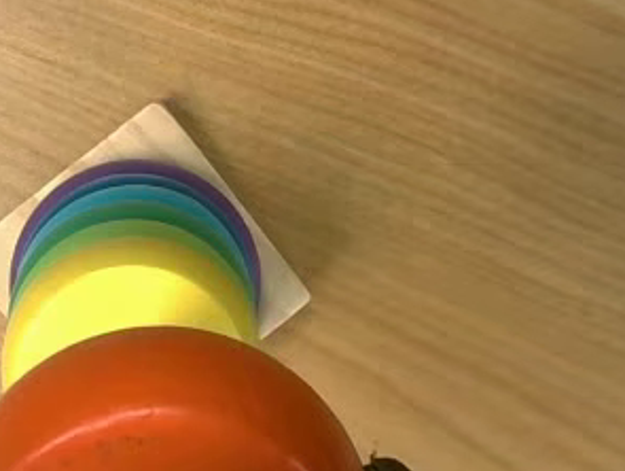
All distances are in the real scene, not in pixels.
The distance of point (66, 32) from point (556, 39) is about 6.7 in.
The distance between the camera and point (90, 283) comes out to 5.7 in.
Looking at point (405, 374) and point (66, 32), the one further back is point (405, 374).
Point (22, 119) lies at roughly 10.6 in from the camera.
